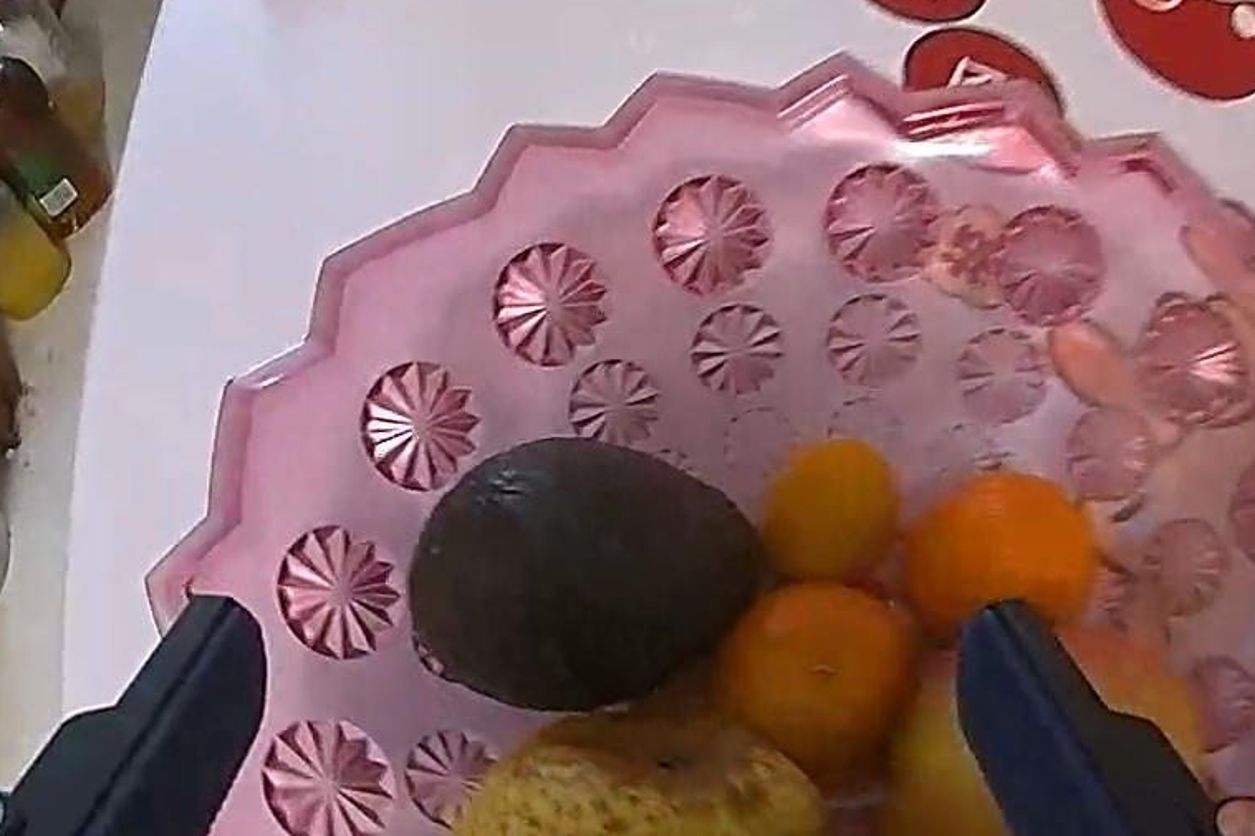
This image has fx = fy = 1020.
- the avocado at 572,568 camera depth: 18 cm
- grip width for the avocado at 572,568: 6 cm
